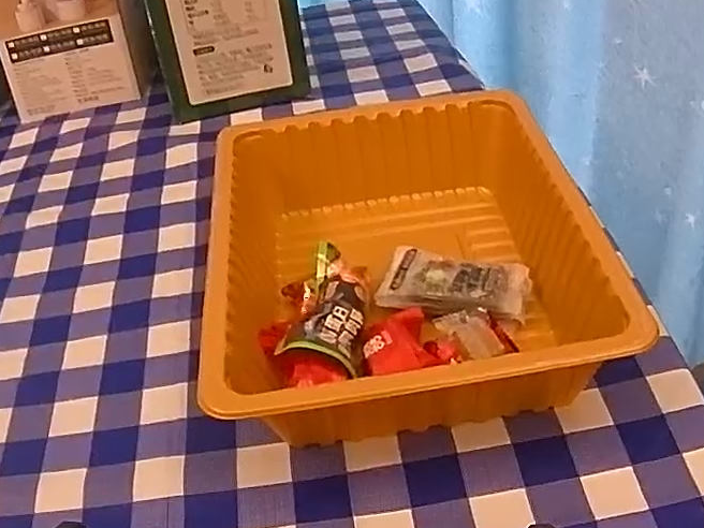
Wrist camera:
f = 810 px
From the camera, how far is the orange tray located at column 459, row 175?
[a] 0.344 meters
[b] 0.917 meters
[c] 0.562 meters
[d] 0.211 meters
[c] 0.562 meters
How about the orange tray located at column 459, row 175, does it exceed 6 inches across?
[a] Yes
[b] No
[a] Yes
